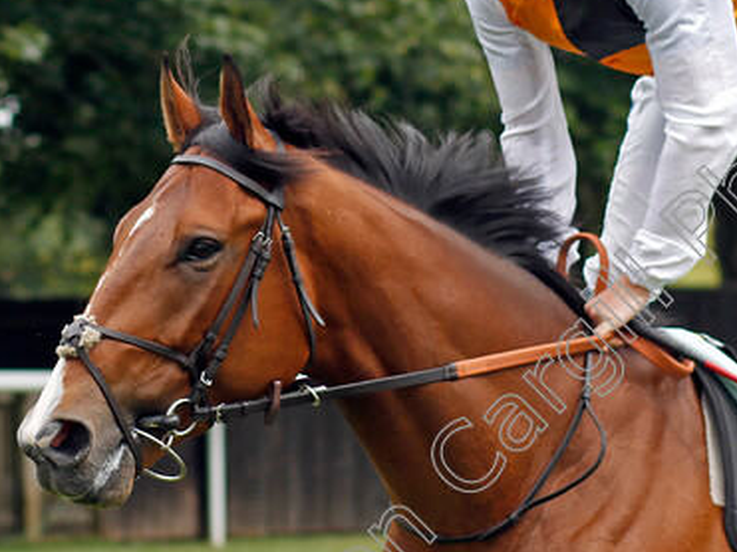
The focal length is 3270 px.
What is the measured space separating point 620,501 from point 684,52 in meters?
0.83

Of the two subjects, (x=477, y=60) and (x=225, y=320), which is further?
(x=477, y=60)

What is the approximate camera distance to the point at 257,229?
539cm

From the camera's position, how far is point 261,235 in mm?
5351

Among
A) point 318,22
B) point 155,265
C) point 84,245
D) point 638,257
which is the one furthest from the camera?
point 84,245

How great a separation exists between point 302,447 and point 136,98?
10.4 feet

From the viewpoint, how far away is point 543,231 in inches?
252

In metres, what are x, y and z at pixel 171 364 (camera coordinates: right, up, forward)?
(-0.31, -0.14, 5.13)

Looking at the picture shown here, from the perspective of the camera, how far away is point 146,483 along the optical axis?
22782mm

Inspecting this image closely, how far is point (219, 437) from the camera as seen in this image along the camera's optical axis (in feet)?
72.9

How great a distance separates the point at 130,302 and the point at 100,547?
17.2m

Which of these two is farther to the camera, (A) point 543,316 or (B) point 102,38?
(B) point 102,38

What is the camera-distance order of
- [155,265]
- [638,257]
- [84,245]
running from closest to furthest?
[155,265]
[638,257]
[84,245]

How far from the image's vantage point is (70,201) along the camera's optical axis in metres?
26.2

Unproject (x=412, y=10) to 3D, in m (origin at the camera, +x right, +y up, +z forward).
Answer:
(0.29, 1.76, 21.74)

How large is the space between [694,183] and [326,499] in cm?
1803

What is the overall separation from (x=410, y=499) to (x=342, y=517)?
18453 millimetres

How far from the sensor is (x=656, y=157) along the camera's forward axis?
7.06m

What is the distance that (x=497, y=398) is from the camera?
5.86m

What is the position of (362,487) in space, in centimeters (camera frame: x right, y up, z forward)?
(-4, -157, 2432)

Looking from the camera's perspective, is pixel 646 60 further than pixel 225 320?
Yes

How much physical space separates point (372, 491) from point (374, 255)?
61.3 feet

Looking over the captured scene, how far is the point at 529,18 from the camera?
6.60 m
